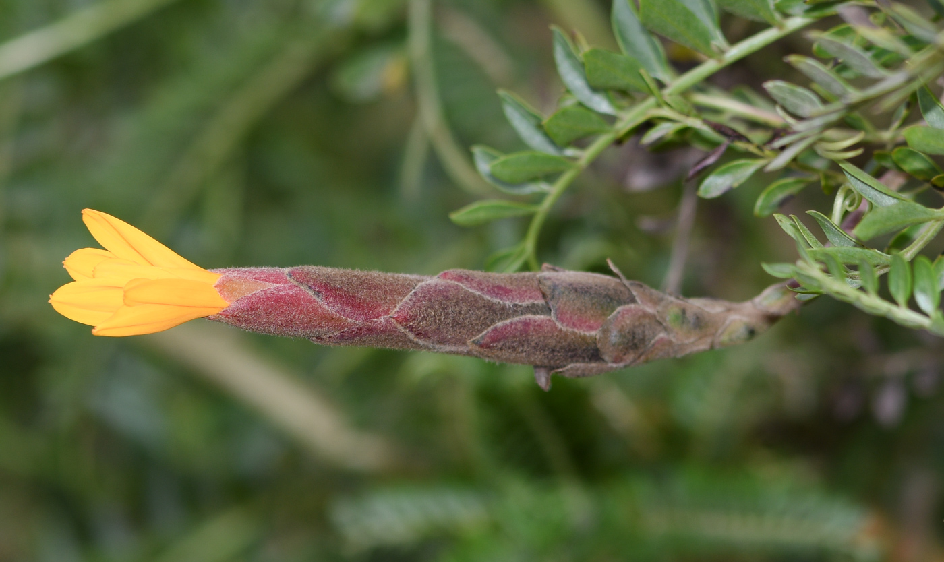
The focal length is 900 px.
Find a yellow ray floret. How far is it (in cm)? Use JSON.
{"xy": [132, 282], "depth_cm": 7.7}
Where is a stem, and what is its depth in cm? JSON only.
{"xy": [641, 116], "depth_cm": 9.7}
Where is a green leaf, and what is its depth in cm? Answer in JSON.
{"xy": [490, 211], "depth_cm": 10.5}
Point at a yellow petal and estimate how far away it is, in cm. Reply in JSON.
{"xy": [149, 319], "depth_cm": 8.0}
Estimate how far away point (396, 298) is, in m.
0.085
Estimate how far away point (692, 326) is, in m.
0.093
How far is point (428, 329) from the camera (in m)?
0.086
